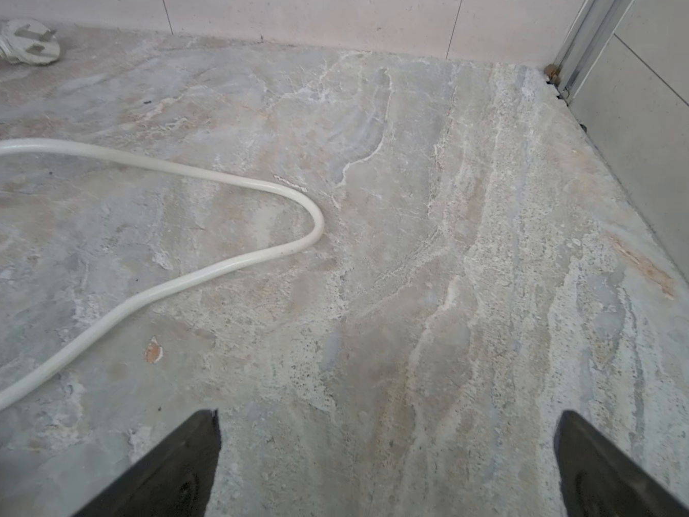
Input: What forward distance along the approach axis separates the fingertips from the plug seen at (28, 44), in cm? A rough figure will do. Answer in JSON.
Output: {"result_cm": 27}
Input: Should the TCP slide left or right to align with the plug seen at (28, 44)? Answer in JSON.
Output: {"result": "left"}
